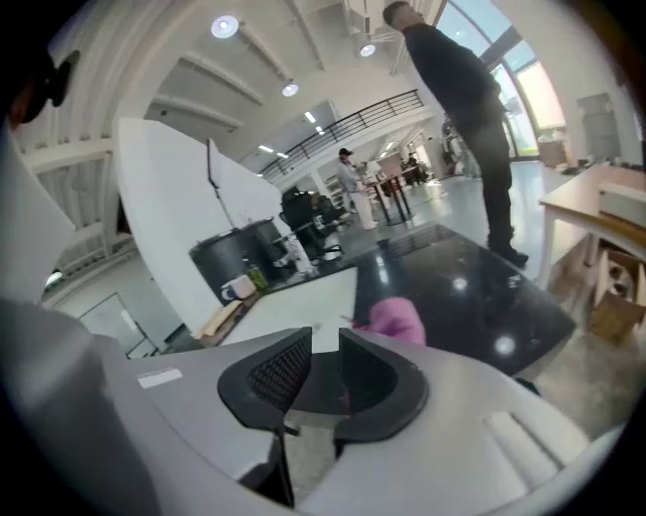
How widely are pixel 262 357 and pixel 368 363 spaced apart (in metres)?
0.055

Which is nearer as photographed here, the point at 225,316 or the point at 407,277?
the point at 407,277

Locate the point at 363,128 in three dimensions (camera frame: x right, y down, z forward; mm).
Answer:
(1296, -4187, 4107)

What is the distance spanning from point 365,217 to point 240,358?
9.675 ft

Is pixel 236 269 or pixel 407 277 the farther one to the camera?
pixel 236 269

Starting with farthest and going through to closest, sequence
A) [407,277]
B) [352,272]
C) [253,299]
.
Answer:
[253,299]
[352,272]
[407,277]

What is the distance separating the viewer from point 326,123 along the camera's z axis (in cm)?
435.1

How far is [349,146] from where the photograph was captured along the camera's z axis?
4.495 m

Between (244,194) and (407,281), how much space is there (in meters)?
3.130

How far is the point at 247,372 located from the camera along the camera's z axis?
5.0cm

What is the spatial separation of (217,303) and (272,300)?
2.450 ft

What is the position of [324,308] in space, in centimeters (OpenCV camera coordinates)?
(-0.1, 13.5, 36.3)

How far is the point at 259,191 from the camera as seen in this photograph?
317.6 cm

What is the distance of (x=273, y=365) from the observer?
0.065 meters

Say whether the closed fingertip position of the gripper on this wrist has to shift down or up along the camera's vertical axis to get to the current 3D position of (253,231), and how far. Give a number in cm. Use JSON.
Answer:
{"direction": "up", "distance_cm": 37.4}

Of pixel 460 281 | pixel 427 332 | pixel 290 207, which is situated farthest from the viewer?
pixel 290 207

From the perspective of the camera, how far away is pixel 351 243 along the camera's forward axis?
253.2 centimetres

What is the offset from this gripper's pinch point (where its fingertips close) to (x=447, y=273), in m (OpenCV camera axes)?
(0.233, -0.018, 0.128)

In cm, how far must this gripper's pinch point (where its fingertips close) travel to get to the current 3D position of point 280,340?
3.2

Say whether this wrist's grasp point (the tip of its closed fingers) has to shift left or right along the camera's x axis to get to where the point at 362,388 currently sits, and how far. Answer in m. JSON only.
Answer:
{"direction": "right", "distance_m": 0.030}

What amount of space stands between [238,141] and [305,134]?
2.380 metres

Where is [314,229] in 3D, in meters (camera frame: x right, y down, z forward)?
(-0.114, -0.281, 1.664)

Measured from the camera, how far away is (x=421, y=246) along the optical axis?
0.364 metres

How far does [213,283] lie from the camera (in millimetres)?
1240

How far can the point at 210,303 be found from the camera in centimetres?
90.7

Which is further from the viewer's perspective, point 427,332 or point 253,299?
point 253,299

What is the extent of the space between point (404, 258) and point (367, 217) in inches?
101.98
